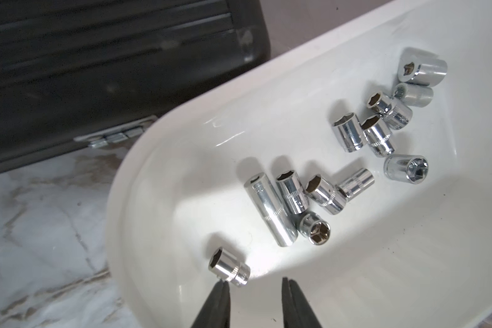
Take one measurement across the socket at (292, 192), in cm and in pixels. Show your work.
Actual span ≈ 1.5 cm
Edges: (282, 197), (303, 188)
Span in pixels = sqrt((303 - 282)^2 + (197 - 188)^2) = 23 px
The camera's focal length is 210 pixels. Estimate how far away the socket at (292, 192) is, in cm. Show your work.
Distance from the camera = focal length * actual span / span in pixels = 210 * 1.5 / 23 = 13.7 cm
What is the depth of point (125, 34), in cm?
6.6
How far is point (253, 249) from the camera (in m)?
0.15
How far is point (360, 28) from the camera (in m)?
0.08
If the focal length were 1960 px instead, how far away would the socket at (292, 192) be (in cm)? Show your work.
Distance from the camera = focal length * actual span / span in pixels = 1960 * 1.5 / 23 = 127.8 cm
